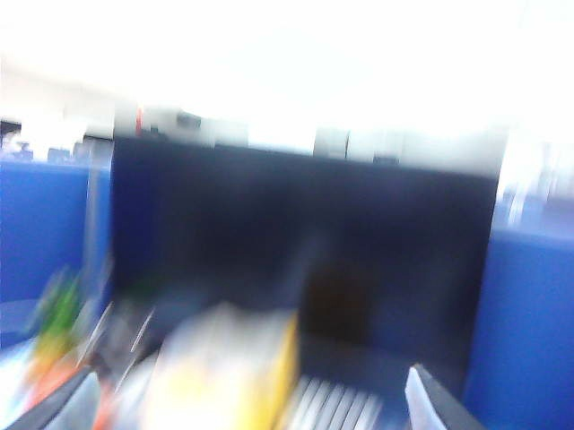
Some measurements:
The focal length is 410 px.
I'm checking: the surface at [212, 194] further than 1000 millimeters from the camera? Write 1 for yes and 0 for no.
0
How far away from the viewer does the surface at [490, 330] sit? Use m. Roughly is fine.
0.65 meters
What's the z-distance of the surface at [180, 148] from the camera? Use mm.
666 millimeters
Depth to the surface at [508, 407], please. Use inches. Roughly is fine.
26 inches
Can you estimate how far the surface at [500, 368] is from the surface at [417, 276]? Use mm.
253 millimeters
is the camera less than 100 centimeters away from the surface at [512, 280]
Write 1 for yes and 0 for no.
1
